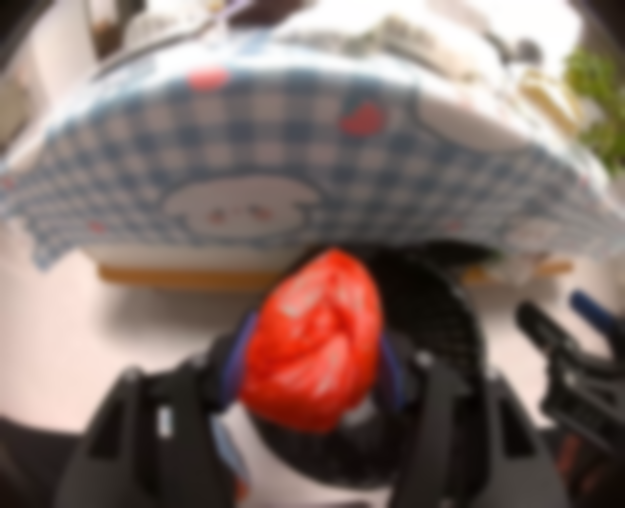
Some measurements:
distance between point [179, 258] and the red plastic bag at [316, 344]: 11in
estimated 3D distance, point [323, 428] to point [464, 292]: 10in
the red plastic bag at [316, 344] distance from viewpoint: 3in
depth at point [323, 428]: 3in
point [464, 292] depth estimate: 10in
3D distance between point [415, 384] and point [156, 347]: 22in
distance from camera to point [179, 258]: 12in
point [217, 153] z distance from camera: 5in
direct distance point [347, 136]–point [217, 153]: 3in
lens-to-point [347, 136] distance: 5in
